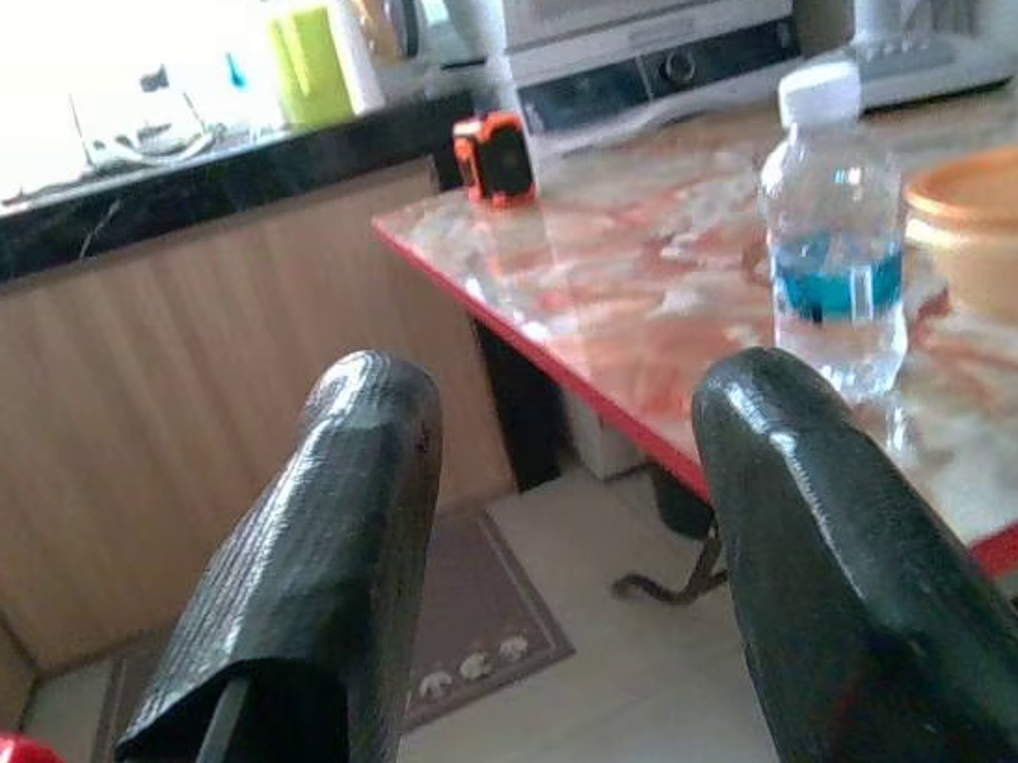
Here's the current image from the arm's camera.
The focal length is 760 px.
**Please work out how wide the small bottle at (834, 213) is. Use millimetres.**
51mm

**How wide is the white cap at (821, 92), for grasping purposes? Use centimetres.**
2.8cm

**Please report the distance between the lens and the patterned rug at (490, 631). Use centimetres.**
120.3cm

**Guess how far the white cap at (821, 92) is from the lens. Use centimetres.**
28.1cm

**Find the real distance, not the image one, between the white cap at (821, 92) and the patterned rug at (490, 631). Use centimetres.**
107.7cm

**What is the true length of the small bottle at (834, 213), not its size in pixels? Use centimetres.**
13.7cm

